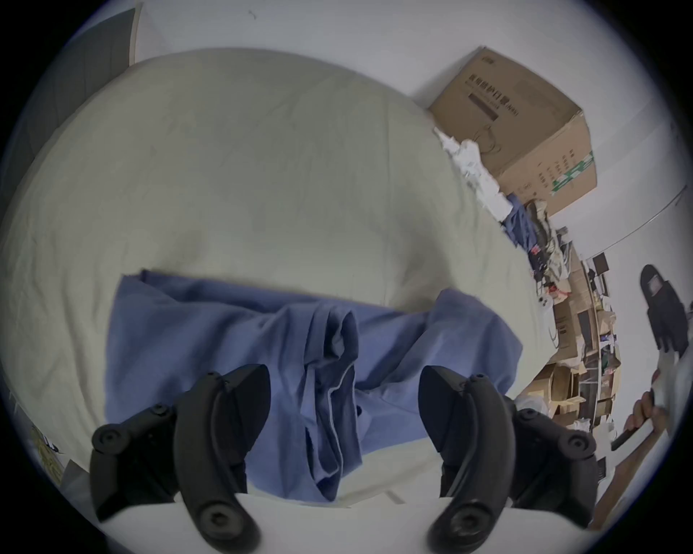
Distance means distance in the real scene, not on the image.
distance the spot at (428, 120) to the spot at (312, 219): 30.2 inches.
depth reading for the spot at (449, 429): 2.6 inches.
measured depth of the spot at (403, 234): 10.6 inches.
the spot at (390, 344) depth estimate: 7.4 inches.
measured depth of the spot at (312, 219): 8.4 inches.
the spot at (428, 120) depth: 23.9 inches.
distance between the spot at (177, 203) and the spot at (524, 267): 32.9 inches.
